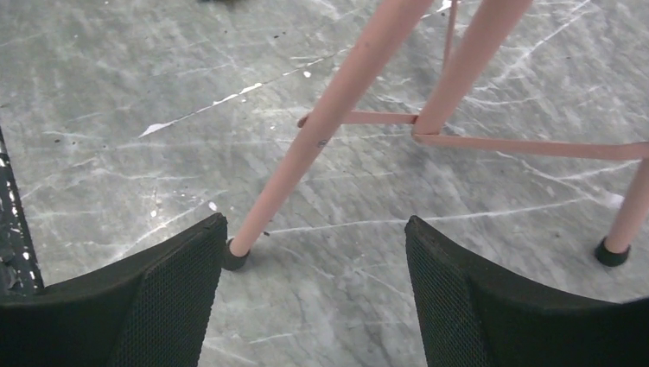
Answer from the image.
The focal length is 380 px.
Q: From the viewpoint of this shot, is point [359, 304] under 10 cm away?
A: No.
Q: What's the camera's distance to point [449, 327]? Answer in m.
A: Its depth is about 0.094 m.
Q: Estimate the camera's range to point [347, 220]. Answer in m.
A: Close to 0.298 m.
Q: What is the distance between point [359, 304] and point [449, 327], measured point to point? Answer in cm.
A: It comes to 19.2 cm.
